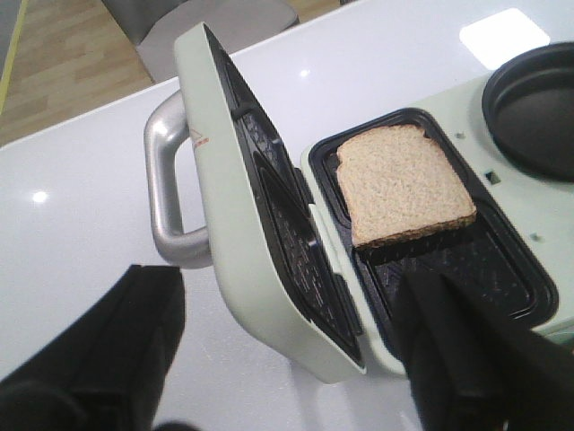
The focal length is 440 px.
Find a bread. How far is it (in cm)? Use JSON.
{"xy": [404, 190], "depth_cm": 40.2}
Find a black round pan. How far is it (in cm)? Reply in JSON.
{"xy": [529, 94], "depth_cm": 44.7}
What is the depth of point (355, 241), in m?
0.38
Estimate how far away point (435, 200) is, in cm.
38.6
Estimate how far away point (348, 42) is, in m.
0.66
